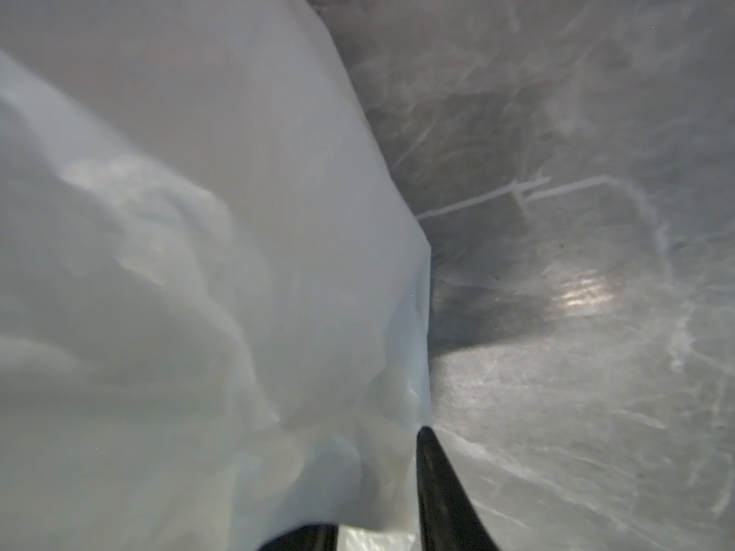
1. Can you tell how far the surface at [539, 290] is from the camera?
9.2 cm
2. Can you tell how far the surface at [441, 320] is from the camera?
10.7 cm
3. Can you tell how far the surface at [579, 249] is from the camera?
8.4 cm
